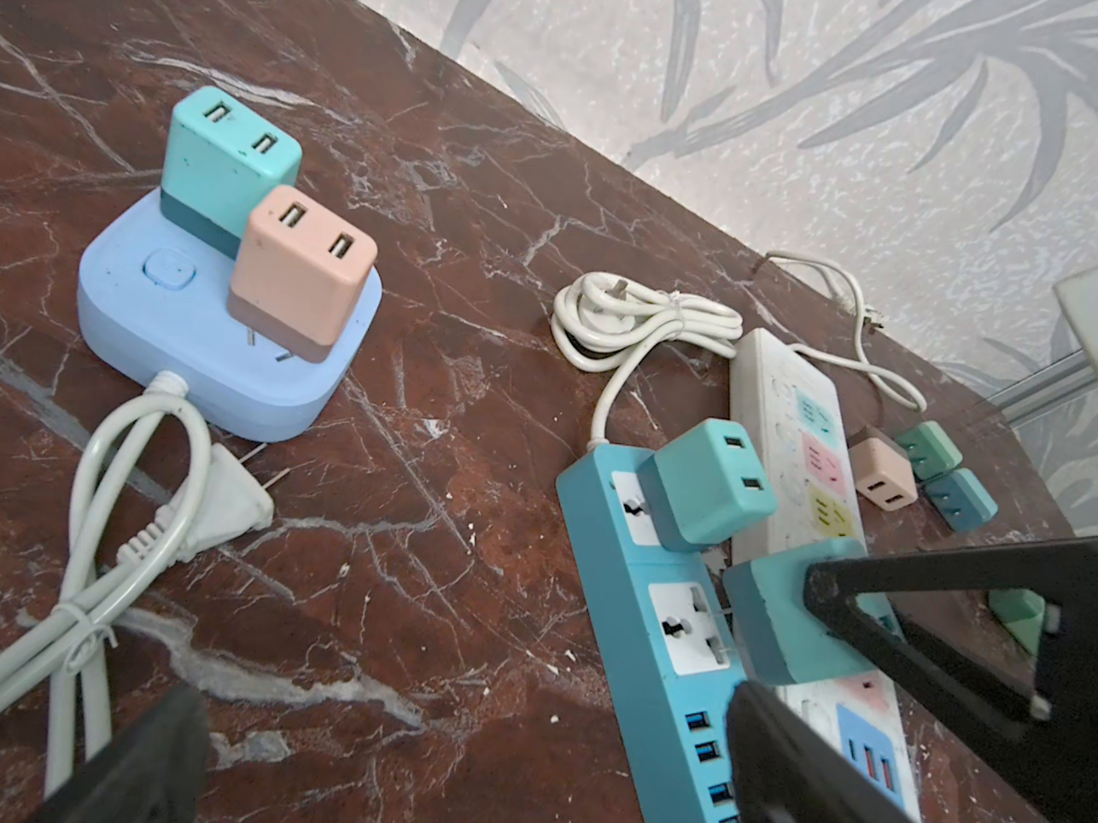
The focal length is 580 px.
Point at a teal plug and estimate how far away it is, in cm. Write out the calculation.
Location: (704, 483)
Edge pixels: (648, 510), (760, 460)
Span in the image = sqrt((760 - 648)^2 + (510 - 460)^2) = 123 px
Physical span ≈ 5.1 cm
Depth = focal length * physical span / span in the image = 580 * 5.1 / 123 = 24.0 cm
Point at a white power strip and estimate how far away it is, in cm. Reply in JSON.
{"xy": [785, 398], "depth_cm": 39.4}
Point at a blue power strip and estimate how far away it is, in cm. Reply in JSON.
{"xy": [676, 672], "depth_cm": 22.8}
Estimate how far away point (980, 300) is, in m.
0.66
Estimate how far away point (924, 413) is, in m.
0.59
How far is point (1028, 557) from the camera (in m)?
0.15
